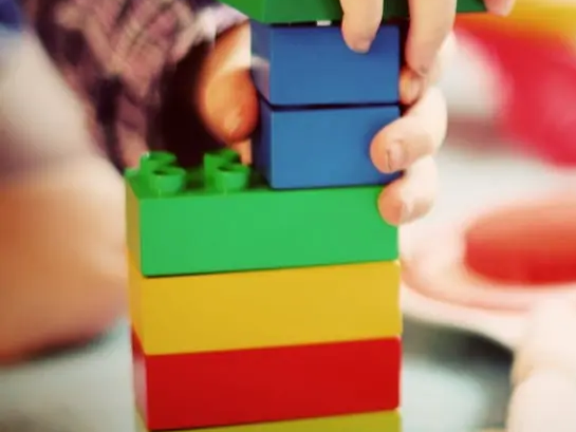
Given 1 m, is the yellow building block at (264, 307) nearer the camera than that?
yes
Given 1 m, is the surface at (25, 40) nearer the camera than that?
yes
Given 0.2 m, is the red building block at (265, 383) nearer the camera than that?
no
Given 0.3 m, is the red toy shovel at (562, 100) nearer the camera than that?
no
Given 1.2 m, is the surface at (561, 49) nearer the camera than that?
yes
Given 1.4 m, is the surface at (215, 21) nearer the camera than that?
yes
